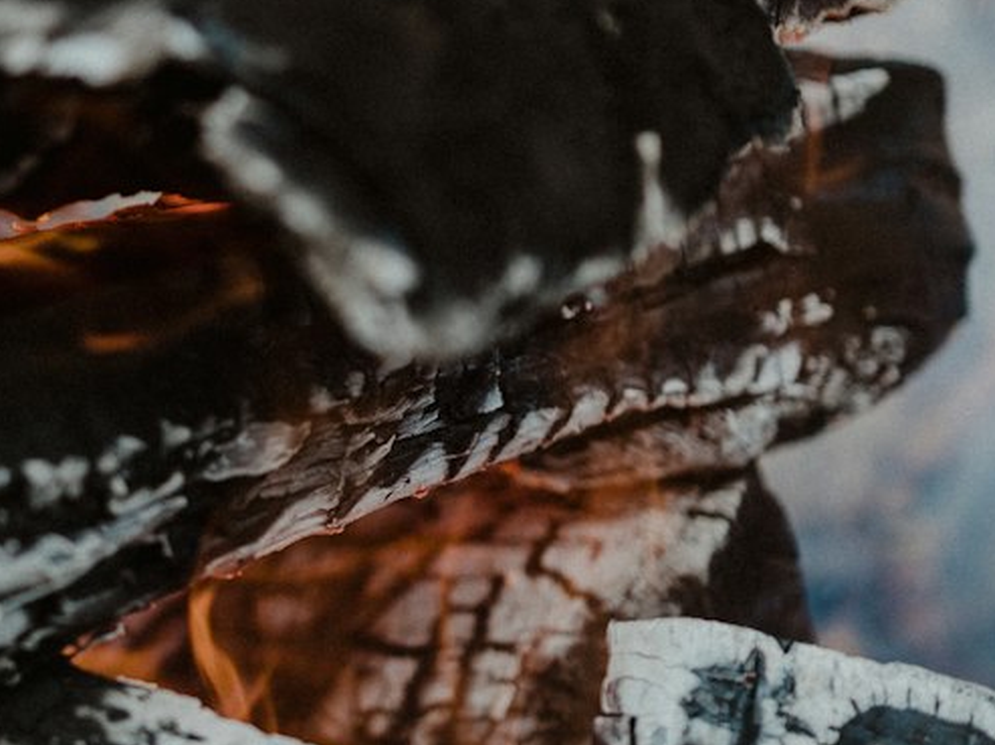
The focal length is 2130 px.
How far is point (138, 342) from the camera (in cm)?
37.3
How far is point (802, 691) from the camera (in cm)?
41.1
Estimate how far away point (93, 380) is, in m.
0.364
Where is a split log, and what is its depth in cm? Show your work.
Pixel: (477, 626)
Opposite edges: (101, 669), (798, 554)
Apparent size = √((798 - 101)² + (669 - 554)²) = 706 px
Actual size ≈ 16.8 cm
Depth = focal length × actual size / apparent size = 2130 × 16.8 / 706 = 50.7 cm
